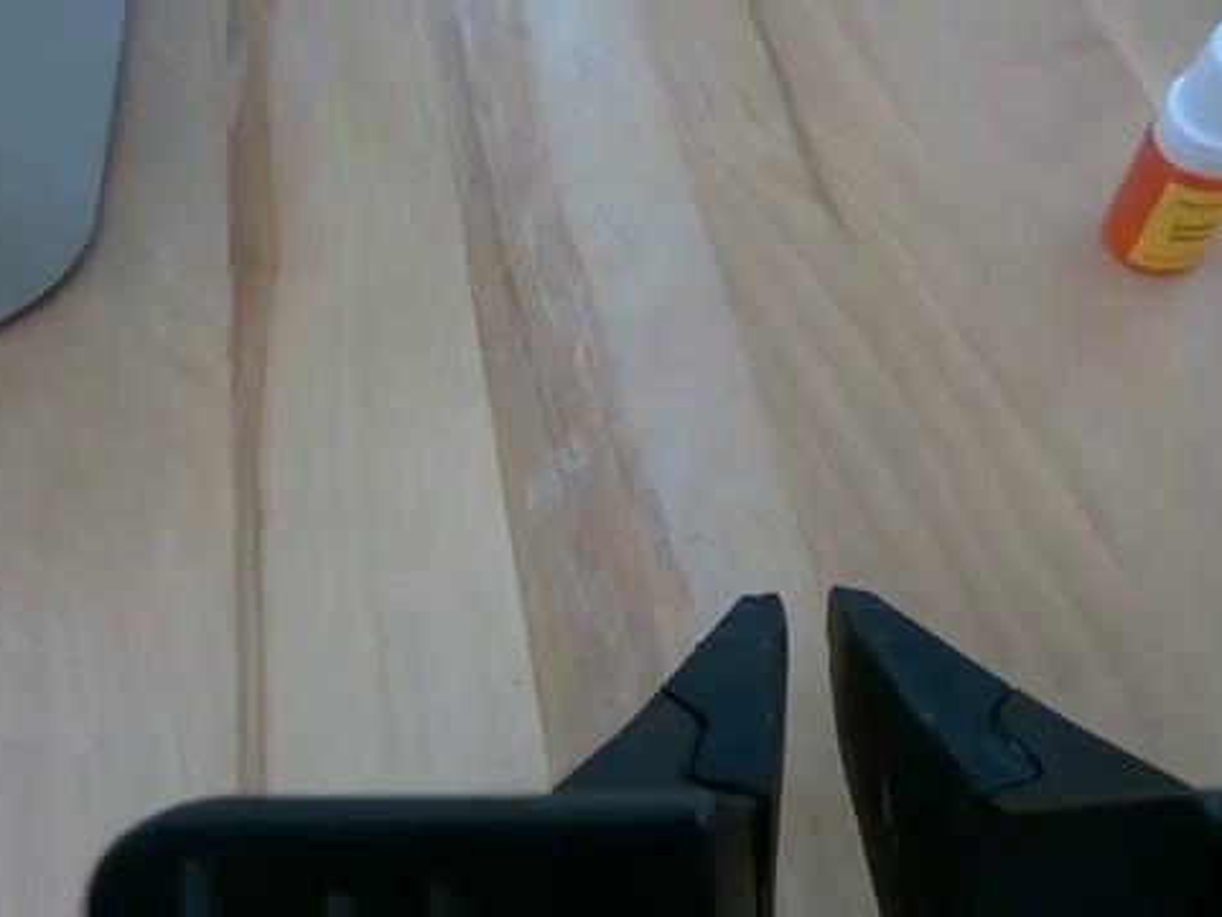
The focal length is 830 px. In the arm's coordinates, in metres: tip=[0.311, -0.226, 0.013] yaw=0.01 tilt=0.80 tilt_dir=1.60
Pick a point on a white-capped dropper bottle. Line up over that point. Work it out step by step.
White-capped dropper bottle: pixel (1220, 126)
Where the gripper would land: (792, 638)
Offset right in the image ≈ 0.063 m
Offset up in the image ≈ 0.064 m
Image right, in the arm's axes = (cos(yaw), sin(yaw)) = (cos(0.01), sin(0.01)) = (1.000, 0.010)
Image up, in the arm's axes = (-sin(yaw), cos(yaw)) = (-0.010, 1.000)
Move = offset right × image right + offset up × image up = 0.063 × (1.000, 0.010) + 0.064 × (-0.010, 1.000) = (0.062, 0.065) m
New position = tip + move = (0.311, -0.226) + (0.062, 0.065) = (0.373, -0.161) m
Length of the move = √(0.062² + 0.065²) = 0.090 m
Lined up to begin with (within 0.02 m)? 0.090 ≥ 0.02, so no
